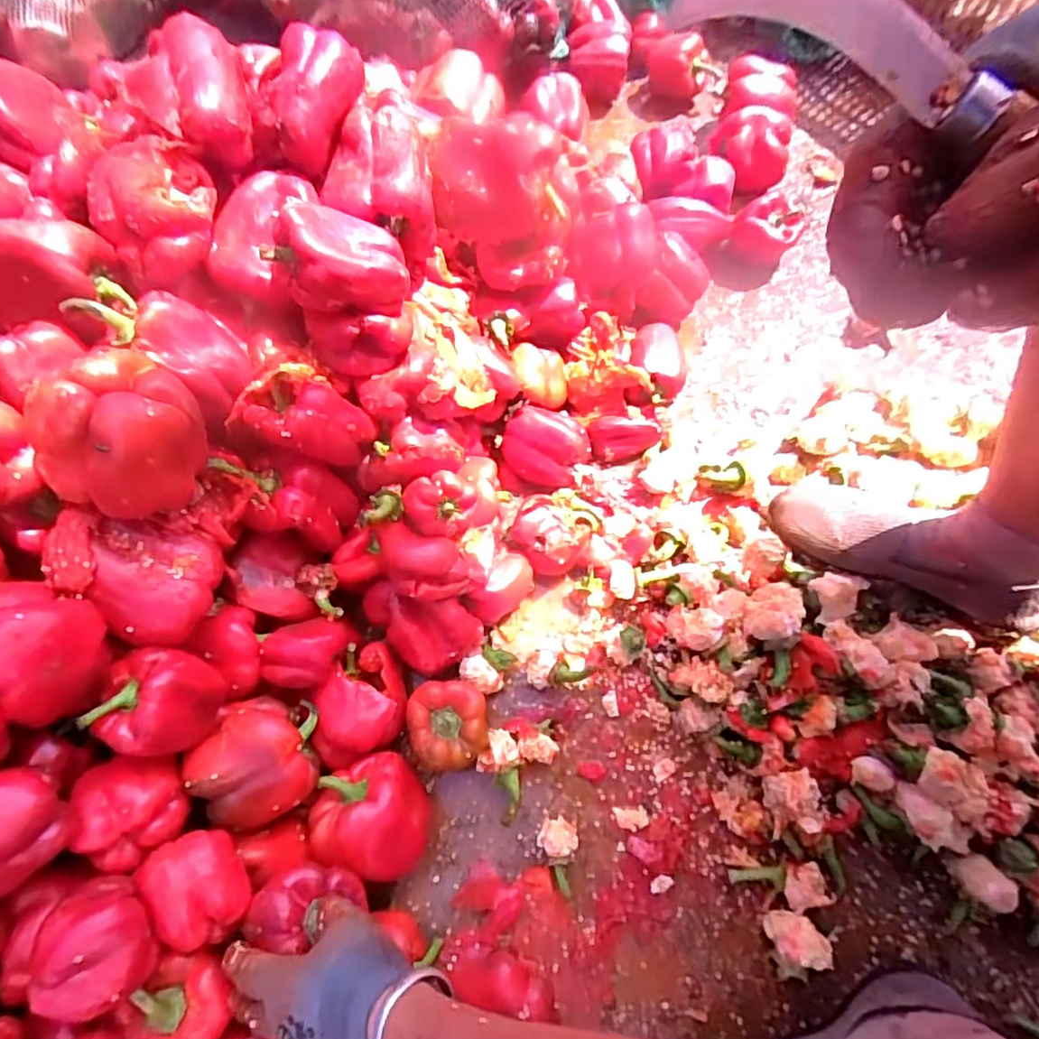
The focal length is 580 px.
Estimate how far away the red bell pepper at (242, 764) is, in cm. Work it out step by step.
Edge pixels: (181, 769), (319, 769)
Actual size ≈ 11.3 cm
Apparent size = 319 - 181 = 138 px
Depth = focal length * actual size / apparent size = 580 * 11.3 / 138 = 47.5 cm
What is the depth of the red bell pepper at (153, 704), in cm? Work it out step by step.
Edge pixels: (188, 652), (117, 754)
Actual size ≈ 9.6 cm
Apparent size = sqrt((188 - 117)^2 + (754 - 652)^2) = 124 px
Depth = focal length * actual size / apparent size = 580 * 9.6 / 124 = 44.9 cm
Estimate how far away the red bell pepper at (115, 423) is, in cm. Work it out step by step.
Edge pixels: (26, 431), (206, 431)
Actual size ≈ 13.0 cm
Apparent size = 206 - 26 = 180 px
Depth = focal length * actual size / apparent size = 580 * 13.0 / 180 = 41.9 cm
